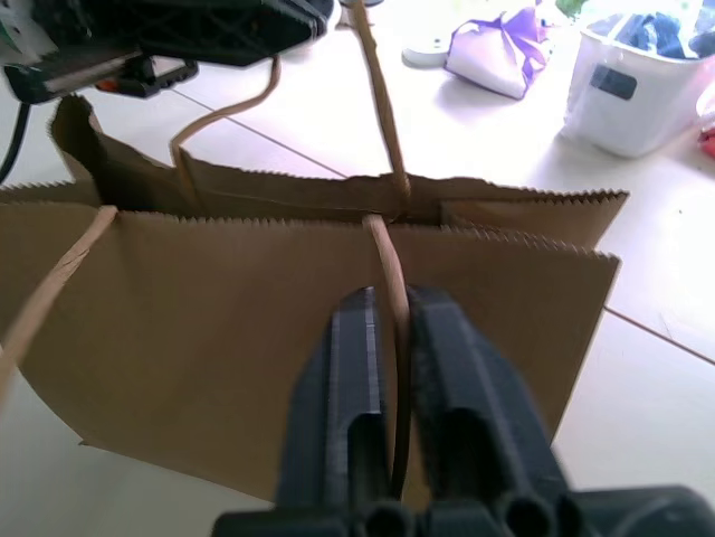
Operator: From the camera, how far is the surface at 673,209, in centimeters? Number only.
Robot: 34.2
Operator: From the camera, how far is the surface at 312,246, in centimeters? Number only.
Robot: 11.2
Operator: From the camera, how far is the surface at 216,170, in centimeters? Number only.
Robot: 14.2
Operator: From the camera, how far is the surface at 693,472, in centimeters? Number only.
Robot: 21.4
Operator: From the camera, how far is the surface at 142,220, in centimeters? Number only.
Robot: 12.0
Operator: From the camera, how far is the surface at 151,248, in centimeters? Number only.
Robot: 12.3
